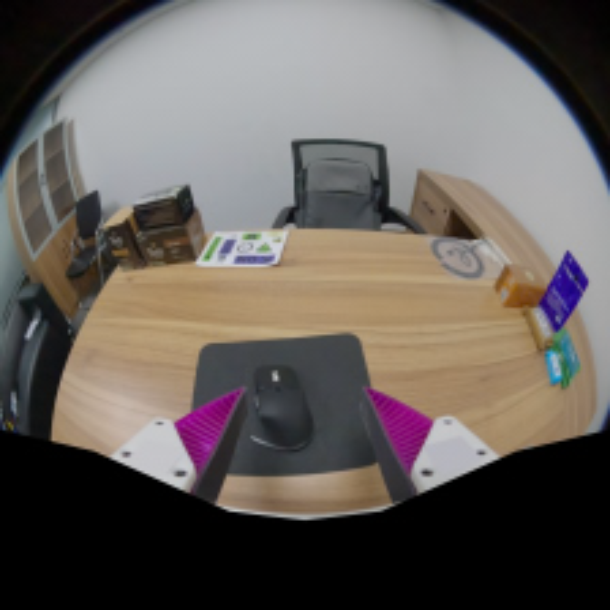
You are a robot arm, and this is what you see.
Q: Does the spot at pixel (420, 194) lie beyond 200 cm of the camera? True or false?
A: False
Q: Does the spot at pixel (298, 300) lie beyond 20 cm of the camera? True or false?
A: True
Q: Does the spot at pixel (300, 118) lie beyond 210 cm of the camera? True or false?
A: False
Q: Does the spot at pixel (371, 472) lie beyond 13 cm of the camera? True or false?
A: True
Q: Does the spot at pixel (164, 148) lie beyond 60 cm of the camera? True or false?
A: True
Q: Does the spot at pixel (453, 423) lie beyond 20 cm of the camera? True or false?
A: False
